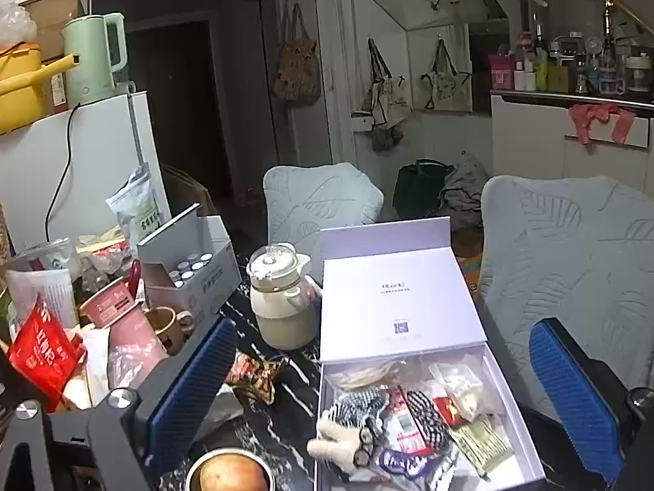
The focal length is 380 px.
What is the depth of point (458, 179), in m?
2.183
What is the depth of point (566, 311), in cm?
59.4
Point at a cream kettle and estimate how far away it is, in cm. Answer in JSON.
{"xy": [282, 293], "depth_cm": 53.0}
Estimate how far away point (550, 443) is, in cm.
35.6
